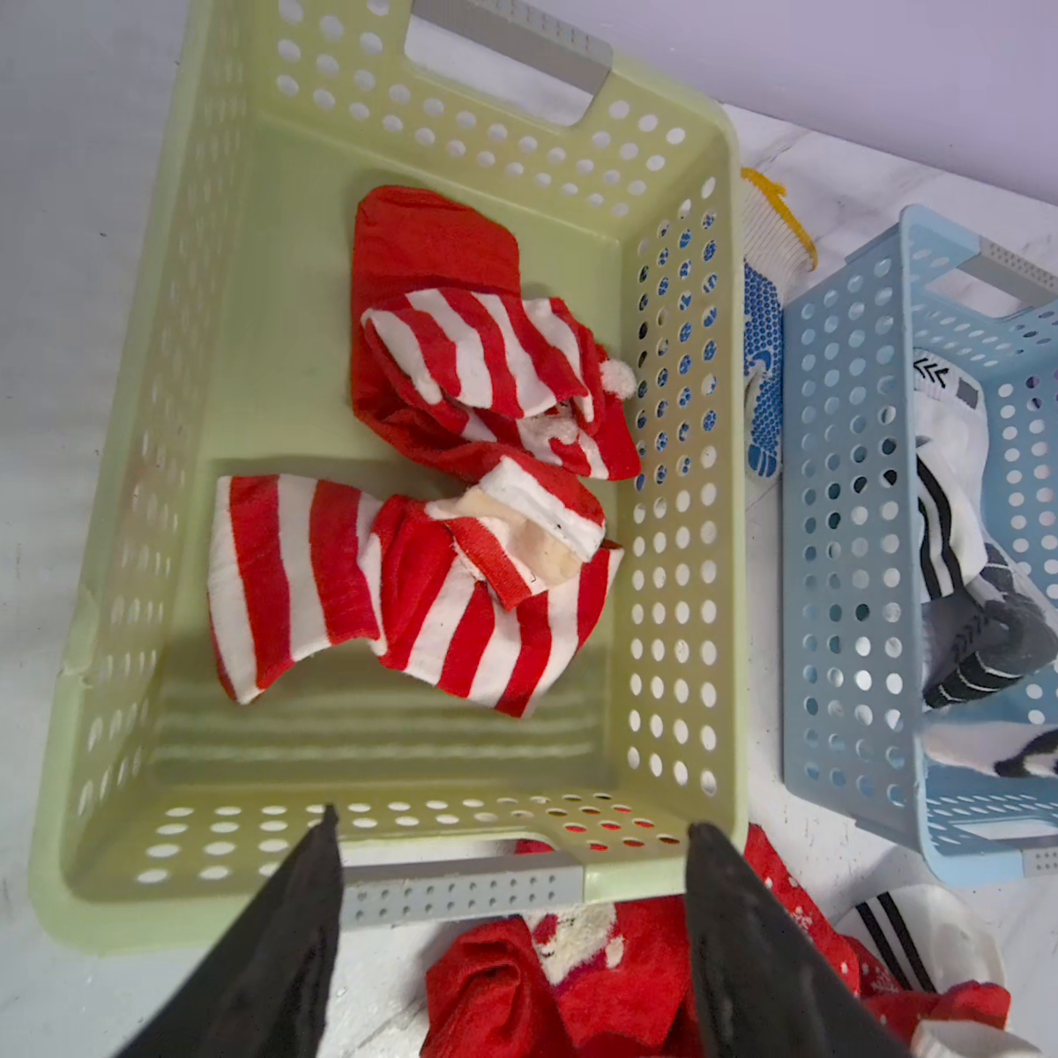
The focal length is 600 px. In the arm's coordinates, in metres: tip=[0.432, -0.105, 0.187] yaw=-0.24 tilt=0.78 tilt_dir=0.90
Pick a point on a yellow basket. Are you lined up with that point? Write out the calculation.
Yellow basket: at (186, 784)
Going straight down, the gripper lands at: (369, 741)
Gap right in the picture ≈ -0.065 m
Gap up in the picture ≈ -0.011 m
Picture right, in the arm's axes = (cos(yaw), sin(yaw)) = (cos(-0.24), sin(-0.24)) = (0.971, -0.238)
Picture up, in the arm's axes = (-sin(yaw), cos(yaw)) = (0.238, 0.971)
Move = gap right * picture right + gap up * picture up = -0.065 * (0.971, -0.238) + (-0.011) * (0.238, 0.971) = (-0.066, 0.005) m
Goal = tip + move = (0.432, -0.105) + (-0.066, 0.005) = (0.366, -0.100) m
Distance to move = sqrt((-0.066)^2 + 0.005^2) = 0.066 m
Lined up (within 0.02 m)? 0.066 >= 0.02, so no
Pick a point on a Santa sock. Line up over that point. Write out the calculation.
Santa sock: at (333, 567)
Going straight down, the gripper lands at: (369, 741)
Gap right in the picture ≈ -0.023 m
Gap up in the picture ≈ 0.059 m
Picture right, in the arm's axes = (cos(yaw), sin(yaw)) = (cos(-0.24), sin(-0.24)) = (0.971, -0.238)
Picture up, in the arm's axes = (-sin(yaw), cos(yaw)) = (0.238, 0.971)
Move = gap right * picture right + gap up * picture up = -0.023 * (0.971, -0.238) + 0.059 * (0.238, 0.971) = (-0.008, 0.063) m
Goal = tip + move = (0.432, -0.105) + (-0.008, 0.063) = (0.424, -0.042) m
Distance to move = sqrt((-0.008)^2 + 0.063^2) = 0.064 m
Lined up before the move (within 0.02 m)? 0.064 >= 0.02, so no
